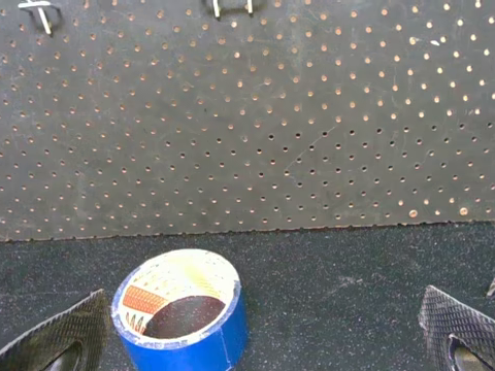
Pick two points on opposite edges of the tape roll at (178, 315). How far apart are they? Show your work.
Real size ≈ 9.5 cm
Opposite edges: (112, 310), (243, 310)
Size in the image = 243 − 112 = 131 px
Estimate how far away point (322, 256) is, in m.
0.337
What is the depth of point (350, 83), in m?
0.305
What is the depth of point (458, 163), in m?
0.330
